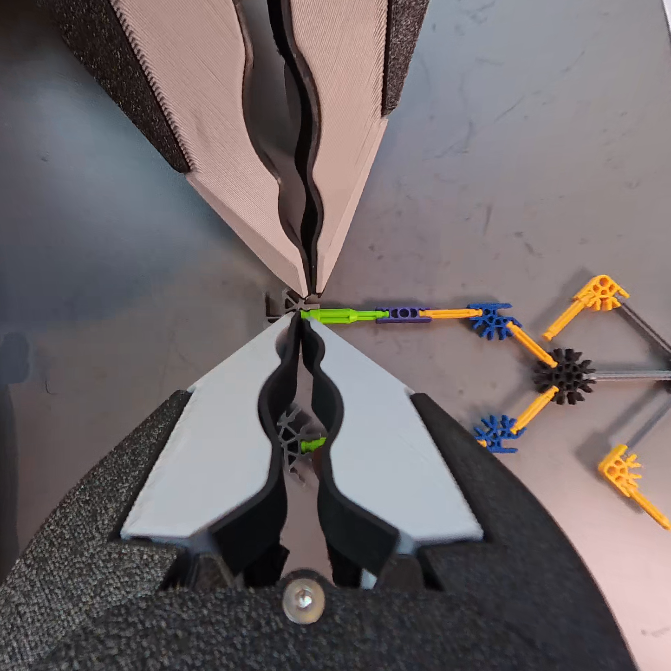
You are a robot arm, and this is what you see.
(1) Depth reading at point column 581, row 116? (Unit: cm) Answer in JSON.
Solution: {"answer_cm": 17.5}
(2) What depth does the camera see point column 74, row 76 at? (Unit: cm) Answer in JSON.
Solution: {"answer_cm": 16.2}
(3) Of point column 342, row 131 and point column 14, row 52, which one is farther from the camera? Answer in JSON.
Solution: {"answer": "point column 14, row 52"}
